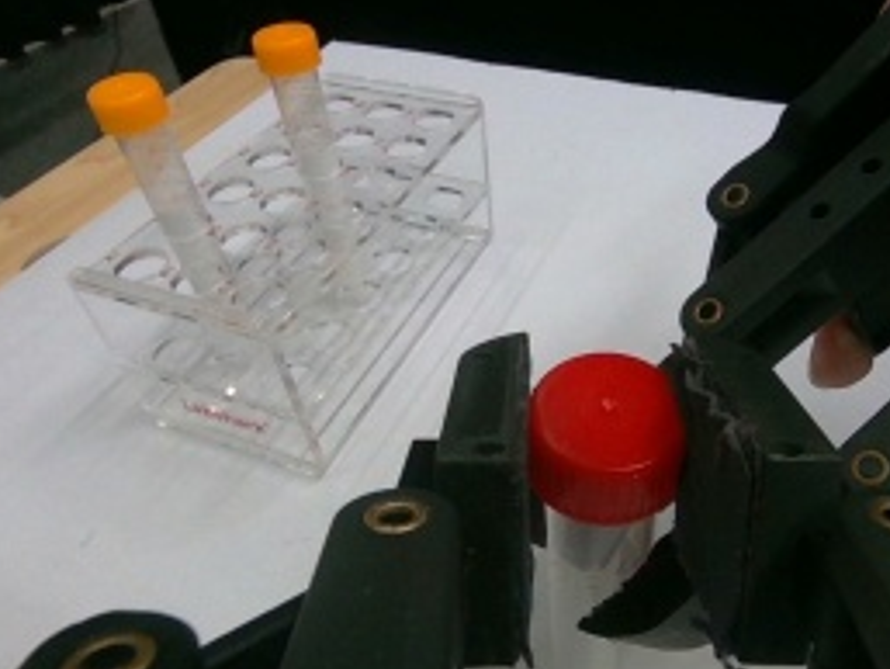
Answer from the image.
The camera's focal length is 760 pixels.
Side to side, the width of the orange cap @ <126, 98> is about 2.0 centimeters.
Relative to the camera, the orange cap @ <126, 98> sits at a depth of 22.3 centimeters.
